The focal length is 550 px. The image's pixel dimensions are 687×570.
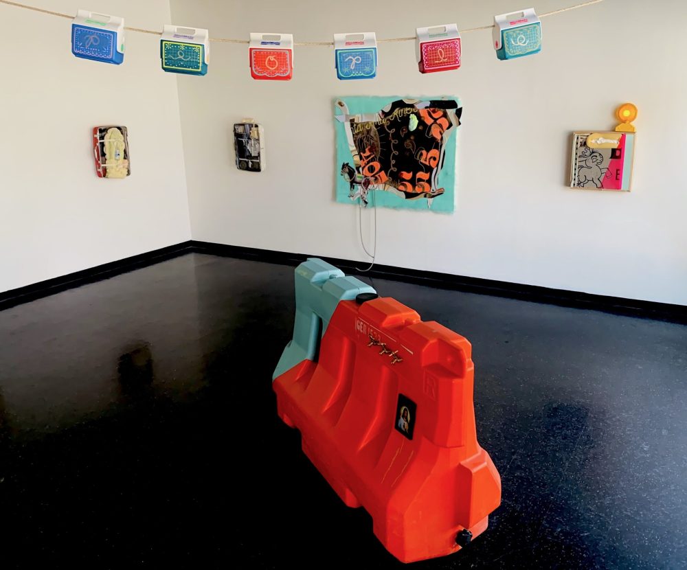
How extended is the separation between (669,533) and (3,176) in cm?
503

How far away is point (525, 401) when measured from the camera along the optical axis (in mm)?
3035

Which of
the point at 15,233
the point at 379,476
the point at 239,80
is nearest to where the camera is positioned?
the point at 379,476

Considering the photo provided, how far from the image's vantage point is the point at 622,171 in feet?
13.6

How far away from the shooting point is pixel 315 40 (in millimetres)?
5160

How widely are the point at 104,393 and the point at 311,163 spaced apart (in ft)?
10.5

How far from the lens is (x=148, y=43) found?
5664 mm

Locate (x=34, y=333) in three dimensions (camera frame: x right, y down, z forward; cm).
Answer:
(-222, 35, 397)

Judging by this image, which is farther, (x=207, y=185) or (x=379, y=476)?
(x=207, y=185)

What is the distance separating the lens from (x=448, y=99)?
15.5 feet

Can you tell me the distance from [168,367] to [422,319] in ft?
5.92

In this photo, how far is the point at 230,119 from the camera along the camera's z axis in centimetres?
588

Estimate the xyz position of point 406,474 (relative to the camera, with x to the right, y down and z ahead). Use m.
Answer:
(0.22, 0.65, 1.91)

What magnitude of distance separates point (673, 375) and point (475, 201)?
2160mm

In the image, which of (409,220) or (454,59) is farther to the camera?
(409,220)

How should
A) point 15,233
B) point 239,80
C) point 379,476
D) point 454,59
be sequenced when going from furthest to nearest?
point 239,80 → point 15,233 → point 454,59 → point 379,476

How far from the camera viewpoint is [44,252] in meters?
4.94

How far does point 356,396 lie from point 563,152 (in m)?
3.09

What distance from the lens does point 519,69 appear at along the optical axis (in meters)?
4.43

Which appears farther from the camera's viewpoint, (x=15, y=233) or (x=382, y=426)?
(x=15, y=233)

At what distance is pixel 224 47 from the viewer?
5703mm

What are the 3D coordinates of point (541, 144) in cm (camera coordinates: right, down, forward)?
(160, -113, 447)

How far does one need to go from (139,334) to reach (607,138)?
3.72m
